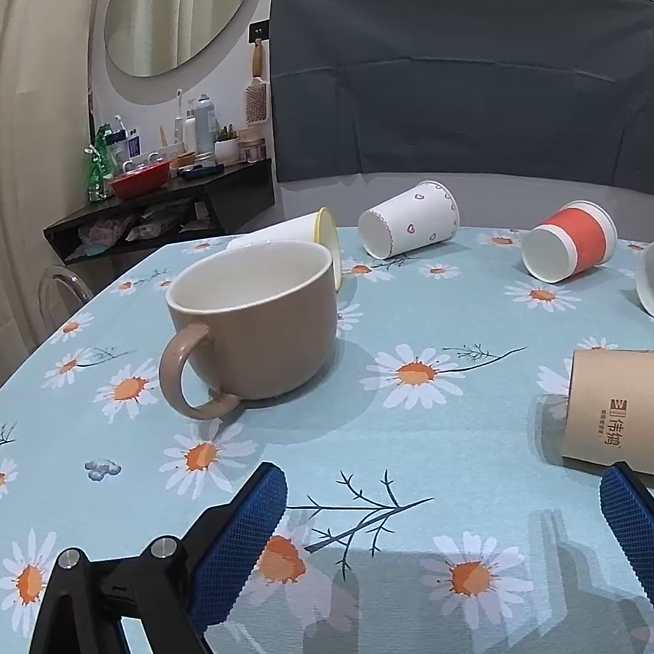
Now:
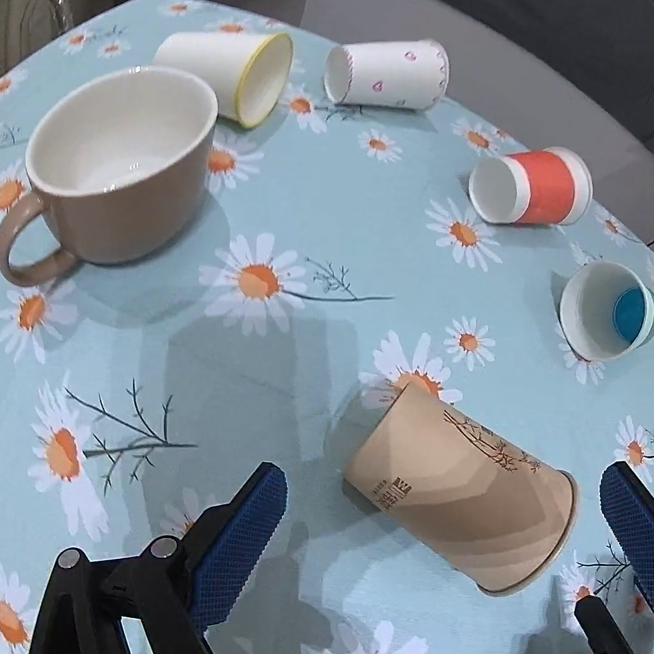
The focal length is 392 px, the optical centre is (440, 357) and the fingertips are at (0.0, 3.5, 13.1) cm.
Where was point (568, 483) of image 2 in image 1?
out of view
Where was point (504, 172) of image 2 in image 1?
[547, 235]
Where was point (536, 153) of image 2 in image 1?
[558, 214]
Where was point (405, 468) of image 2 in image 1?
[611, 391]
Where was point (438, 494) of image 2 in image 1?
[651, 395]
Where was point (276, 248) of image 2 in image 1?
[415, 350]
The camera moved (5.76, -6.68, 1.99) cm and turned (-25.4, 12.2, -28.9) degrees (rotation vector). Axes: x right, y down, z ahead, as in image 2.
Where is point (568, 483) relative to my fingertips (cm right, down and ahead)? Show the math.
Match in image 1: out of view, so can't triangulate
Depth by eye: about 15.7 cm
Right of the camera: about 5.5 cm
Down from the camera: about 5.5 cm
From the fingertips = (right, down, depth) - fingertips = (5.5, 5.5, 15.7) - (0.0, 3.5, 13.1) = (5.5, 2.0, 2.6) cm
Would closing now pinch that exact spot? no
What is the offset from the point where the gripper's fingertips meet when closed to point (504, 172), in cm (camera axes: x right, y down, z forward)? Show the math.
Match in image 1: (547, 235)
Lens distortion: too large to triangulate
Depth by eye: about 26.7 cm
Right of the camera: about 4.8 cm
Down from the camera: about -13.8 cm
From the fingertips = (right, down, depth) - fingertips = (4.8, -13.8, 26.7) - (0.0, 3.5, 13.1) = (4.8, -17.3, 13.6) cm
Would closing now pinch that exact spot? no
